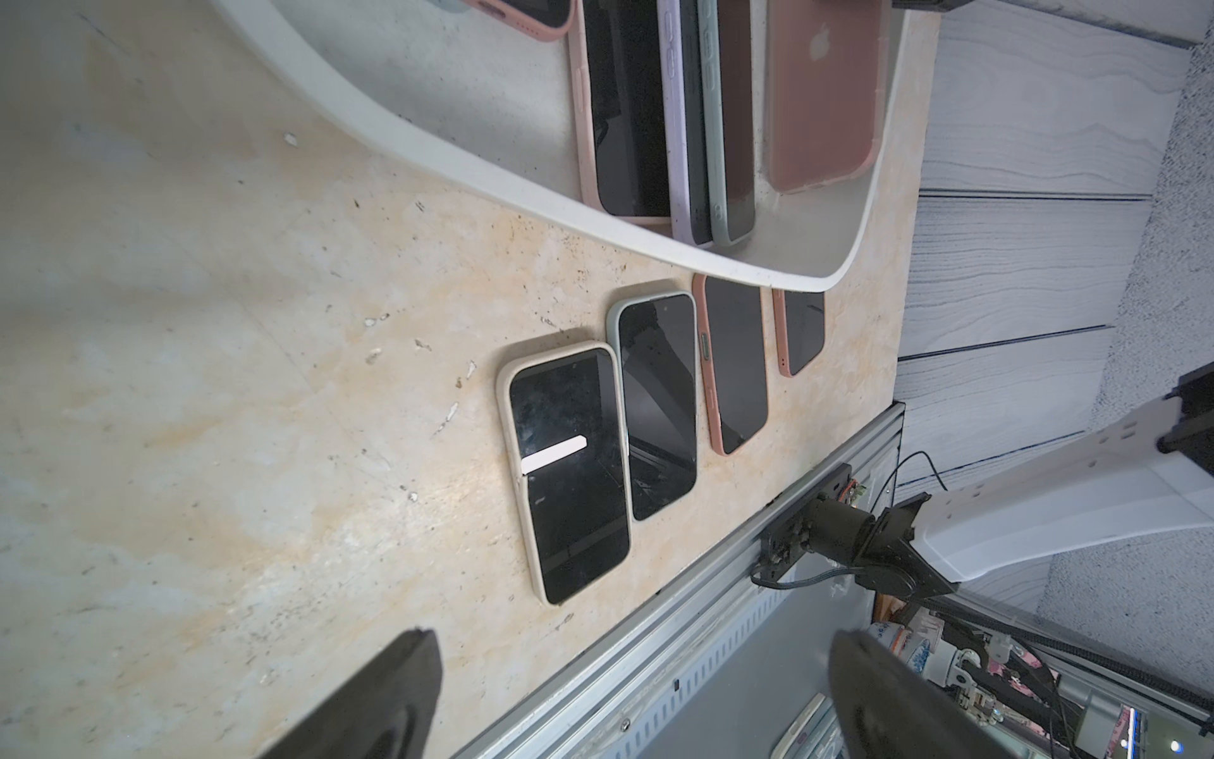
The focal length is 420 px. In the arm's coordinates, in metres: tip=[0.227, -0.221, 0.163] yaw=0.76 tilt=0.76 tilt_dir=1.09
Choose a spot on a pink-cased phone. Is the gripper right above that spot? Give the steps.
Pink-cased phone: at (558, 33)
Spot straight below the gripper: (411, 455)
Gap right in the picture: about 0.078 m
Gap up in the picture: about 0.177 m
Picture right, in the arm's axes = (cos(yaw), sin(yaw)) = (cos(0.76), sin(0.76)) = (0.725, 0.689)
Picture up, in the arm's axes = (-sin(yaw), cos(yaw)) = (-0.689, 0.725)
Move = gap right * picture right + gap up * picture up = 0.078 * (0.725, 0.689) + 0.177 * (-0.689, 0.725) = (-0.065, 0.182) m
New position = tip + move = (0.227, -0.221) + (-0.065, 0.182) = (0.162, -0.039) m
Length of the move = sqrt((-0.065)^2 + 0.182^2) = 0.193 m
Lined up (within 0.02 m)? 0.193 >= 0.02, so no
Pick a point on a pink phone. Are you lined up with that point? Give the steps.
Pink phone: at (828, 38)
Spot straight below the gripper: (411, 455)
Gap right in the picture: about 0.237 m
Gap up in the picture: about 0.205 m
Picture right, in the arm's axes = (cos(yaw), sin(yaw)) = (cos(0.76), sin(0.76)) = (0.725, 0.689)
Picture up, in the arm's axes = (-sin(yaw), cos(yaw)) = (-0.689, 0.725)
Move = gap right * picture right + gap up * picture up = 0.237 * (0.725, 0.689) + 0.205 * (-0.689, 0.725) = (0.031, 0.312) m
New position = tip + move = (0.227, -0.221) + (0.031, 0.312) = (0.258, 0.091) m
Length of the move = sqrt(0.031^2 + 0.312^2) = 0.314 m
Lined up (within 0.02 m)? 0.314 >= 0.02, so no
